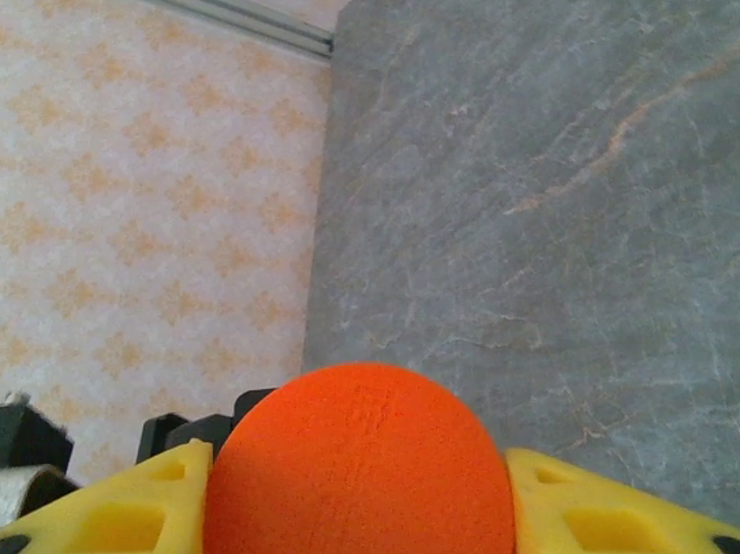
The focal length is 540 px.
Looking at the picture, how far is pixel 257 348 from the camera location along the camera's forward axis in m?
0.76

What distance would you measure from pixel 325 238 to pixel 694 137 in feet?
1.52

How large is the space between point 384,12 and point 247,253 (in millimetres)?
360

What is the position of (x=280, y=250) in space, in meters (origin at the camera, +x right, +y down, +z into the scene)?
(-0.130, -0.039, 0.778)

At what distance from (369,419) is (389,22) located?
60.1 centimetres

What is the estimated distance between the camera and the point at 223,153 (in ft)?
2.42

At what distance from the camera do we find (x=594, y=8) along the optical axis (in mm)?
355

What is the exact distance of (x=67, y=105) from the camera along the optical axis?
0.64 meters

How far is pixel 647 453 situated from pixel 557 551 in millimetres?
273

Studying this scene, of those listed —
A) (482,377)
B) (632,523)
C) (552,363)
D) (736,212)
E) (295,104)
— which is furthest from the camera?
(295,104)

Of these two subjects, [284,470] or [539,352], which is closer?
[284,470]

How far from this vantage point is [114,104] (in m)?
0.67

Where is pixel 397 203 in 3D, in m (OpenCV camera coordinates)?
(0.028, -0.074, 0.542)

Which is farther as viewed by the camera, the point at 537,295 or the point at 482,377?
the point at 482,377

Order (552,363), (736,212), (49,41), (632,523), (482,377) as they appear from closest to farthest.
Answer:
(632,523) < (736,212) < (552,363) < (482,377) < (49,41)

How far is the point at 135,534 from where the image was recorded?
0.07 meters

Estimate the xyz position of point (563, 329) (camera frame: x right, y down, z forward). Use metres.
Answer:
(0.126, 0.034, 0.349)

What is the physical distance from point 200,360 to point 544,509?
0.70 m

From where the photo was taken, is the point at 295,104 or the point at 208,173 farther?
the point at 295,104

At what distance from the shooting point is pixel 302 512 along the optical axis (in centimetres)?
7.6

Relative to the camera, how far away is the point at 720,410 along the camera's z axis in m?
0.26

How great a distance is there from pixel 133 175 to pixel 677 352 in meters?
0.64

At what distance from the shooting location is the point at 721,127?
276mm
